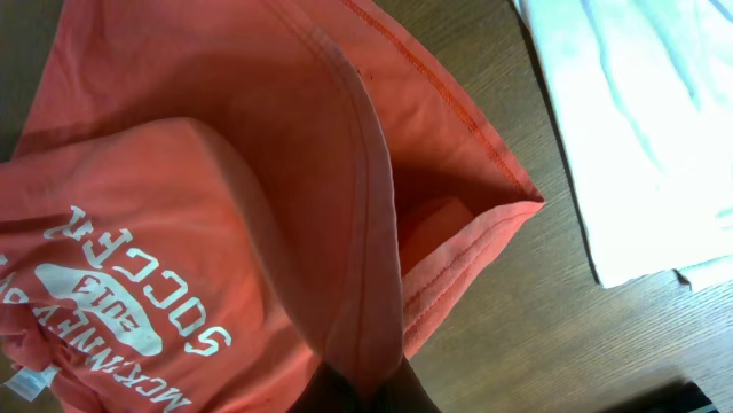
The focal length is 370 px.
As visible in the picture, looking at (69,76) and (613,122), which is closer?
(613,122)

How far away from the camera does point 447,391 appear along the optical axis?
1.112ft

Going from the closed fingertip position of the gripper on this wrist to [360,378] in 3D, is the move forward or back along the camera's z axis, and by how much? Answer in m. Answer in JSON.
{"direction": "back", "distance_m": 0.027}

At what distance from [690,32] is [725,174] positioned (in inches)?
3.77

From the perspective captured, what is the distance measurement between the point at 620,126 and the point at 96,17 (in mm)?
383

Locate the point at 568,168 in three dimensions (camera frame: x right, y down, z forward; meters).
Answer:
(0.147, -0.027, 0.264)

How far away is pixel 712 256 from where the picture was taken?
0.853 ft

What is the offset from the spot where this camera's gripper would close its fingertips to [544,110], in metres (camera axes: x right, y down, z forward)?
(0.127, -0.101, 0.164)

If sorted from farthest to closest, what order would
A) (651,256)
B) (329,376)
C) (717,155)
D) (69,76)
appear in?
(69,76), (651,256), (717,155), (329,376)

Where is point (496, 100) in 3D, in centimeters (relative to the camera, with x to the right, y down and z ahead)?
(9.4, -7.4, 26.3)

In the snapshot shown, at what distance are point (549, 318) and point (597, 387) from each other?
7.7 cm

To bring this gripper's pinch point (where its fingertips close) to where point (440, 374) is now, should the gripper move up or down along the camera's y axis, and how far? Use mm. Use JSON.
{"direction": "down", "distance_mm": 118}

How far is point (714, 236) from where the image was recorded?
0.839ft

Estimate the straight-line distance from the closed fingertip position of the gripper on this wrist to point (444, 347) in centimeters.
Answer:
25.8

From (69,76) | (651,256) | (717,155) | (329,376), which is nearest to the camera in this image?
(329,376)

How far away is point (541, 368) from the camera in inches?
12.40

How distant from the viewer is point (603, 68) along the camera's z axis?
0.241 m

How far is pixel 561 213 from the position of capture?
0.276m

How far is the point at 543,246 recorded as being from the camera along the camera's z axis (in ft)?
0.936

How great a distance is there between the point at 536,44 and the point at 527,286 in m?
0.180

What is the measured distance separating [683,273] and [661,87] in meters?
0.136

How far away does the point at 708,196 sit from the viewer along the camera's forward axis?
249mm

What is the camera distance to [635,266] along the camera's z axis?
274 millimetres

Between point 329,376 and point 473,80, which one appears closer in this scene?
point 329,376

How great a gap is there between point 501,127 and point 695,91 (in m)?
0.118

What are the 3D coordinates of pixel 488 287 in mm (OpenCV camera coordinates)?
(102, 67, 303)

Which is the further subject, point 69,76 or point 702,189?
point 69,76
